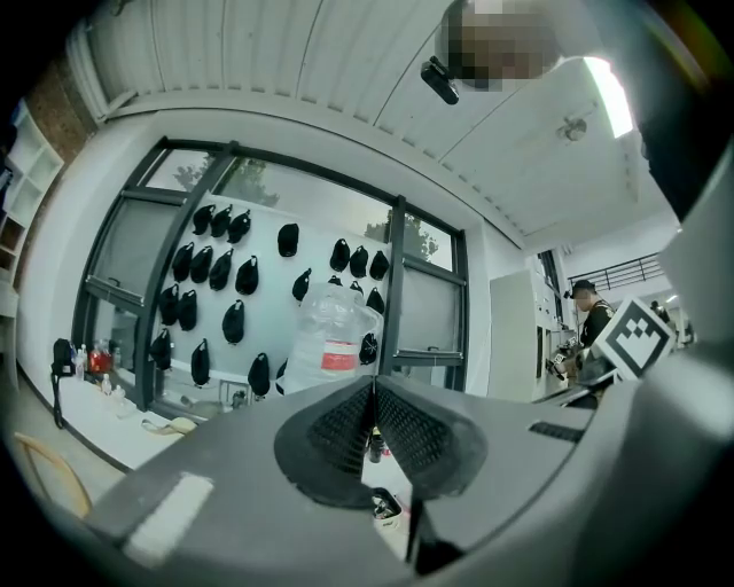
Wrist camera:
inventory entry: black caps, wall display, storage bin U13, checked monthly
Operator: How far is pixel x=437, y=272 from where the picture was taken? (Unit: feet) Digits only.
Robot: 5.2
Operator: Find the depth of pixel x=422, y=345. (Unit: feet) Digits only.
Robot: 4.6
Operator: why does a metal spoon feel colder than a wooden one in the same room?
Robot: metal conducts heat away from your hand faster than wood does, so it feels colder.
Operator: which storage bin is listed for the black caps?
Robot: the entry lists storage bin U13.
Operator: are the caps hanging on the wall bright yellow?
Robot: no, they're black.
Operator: For this image, determine the depth of the bottle at x=329, y=342. (Unit: feet) Digits only.
Robot: 1.8
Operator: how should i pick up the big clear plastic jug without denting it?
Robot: hold it by the handle if you can, and keep your grip gentle since thin plastic can buckle.
Operator: Roughly how far is the bottle at x=329, y=342 from pixel x=395, y=165 in the actual scene? (Unit: feet) Digits only.
Robot: 5.0
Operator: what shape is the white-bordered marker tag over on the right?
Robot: it's a square, tilted so it looks like a diamond.
